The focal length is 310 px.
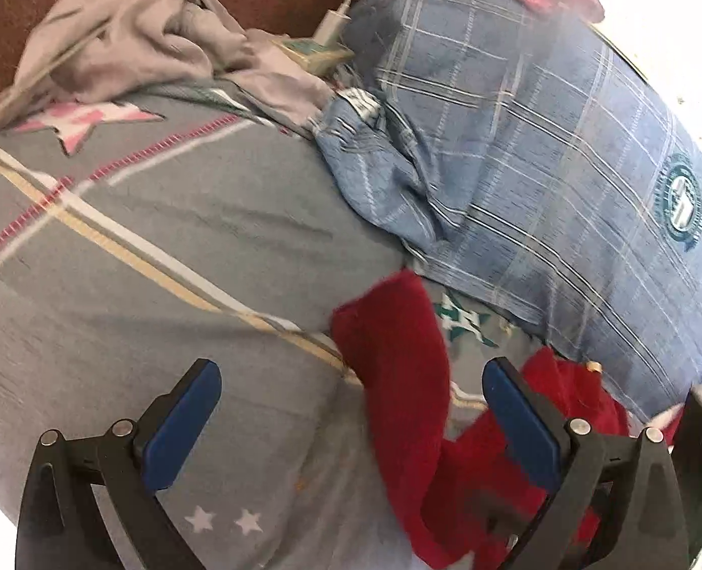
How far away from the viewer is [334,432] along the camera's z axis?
20.1cm

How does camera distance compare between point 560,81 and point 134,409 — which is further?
point 560,81

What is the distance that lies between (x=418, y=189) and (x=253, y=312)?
8.67 inches

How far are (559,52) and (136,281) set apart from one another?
0.49 meters

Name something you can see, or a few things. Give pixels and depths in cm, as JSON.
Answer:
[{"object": "bed", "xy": [140, 243], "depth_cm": 11.0}]

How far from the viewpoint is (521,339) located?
0.37 metres

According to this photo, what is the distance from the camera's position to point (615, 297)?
32.9cm

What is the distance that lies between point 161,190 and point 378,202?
0.564 ft

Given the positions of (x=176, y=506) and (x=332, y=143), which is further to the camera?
(x=332, y=143)

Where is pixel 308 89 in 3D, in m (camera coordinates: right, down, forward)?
(-0.035, -0.158, 0.215)

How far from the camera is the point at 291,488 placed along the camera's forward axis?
0.464 feet

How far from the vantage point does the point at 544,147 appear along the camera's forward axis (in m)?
0.30

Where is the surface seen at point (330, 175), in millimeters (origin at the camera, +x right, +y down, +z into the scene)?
(-16, -83, 226)

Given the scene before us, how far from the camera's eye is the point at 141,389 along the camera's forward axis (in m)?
0.09

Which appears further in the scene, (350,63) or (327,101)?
(350,63)

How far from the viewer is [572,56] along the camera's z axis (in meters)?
0.24

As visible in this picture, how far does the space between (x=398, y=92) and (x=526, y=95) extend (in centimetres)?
16.4

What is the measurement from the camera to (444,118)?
305mm
